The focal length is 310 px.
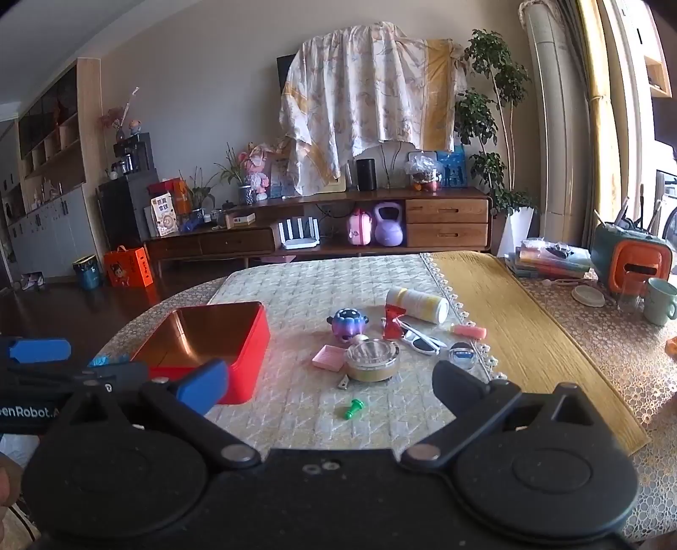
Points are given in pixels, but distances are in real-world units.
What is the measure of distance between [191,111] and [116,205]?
0.975 m

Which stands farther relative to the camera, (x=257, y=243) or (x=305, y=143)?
(x=257, y=243)

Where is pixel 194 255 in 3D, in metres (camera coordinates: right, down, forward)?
(-1.005, -0.245, 2.151)

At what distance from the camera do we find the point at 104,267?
2390 millimetres

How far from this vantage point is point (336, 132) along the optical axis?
1829 millimetres

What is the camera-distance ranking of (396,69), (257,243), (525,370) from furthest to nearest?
(257,243) > (396,69) > (525,370)

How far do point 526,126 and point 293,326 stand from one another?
1.900 meters

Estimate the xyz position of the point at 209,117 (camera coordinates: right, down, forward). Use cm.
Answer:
(-92.7, -129.2, 199.7)

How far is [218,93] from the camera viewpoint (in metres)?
1.897

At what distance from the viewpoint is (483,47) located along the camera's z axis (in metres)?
1.220

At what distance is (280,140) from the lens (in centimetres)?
192.1

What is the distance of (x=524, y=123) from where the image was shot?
147.8 cm

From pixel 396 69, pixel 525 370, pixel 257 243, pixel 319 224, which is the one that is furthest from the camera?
pixel 319 224

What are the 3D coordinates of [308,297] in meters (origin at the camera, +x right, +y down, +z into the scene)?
(-0.050, 0.018, 0.657)

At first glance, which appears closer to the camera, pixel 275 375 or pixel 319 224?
pixel 275 375

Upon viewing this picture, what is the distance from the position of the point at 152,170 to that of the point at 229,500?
111.25 inches

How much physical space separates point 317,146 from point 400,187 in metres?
0.612

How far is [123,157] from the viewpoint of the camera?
2.084m

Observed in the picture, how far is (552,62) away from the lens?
1091mm

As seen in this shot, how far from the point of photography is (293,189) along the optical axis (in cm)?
207.5

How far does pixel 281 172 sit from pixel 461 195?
3.960ft

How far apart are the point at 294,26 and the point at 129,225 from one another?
197.4 cm

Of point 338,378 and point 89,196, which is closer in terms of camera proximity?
point 338,378
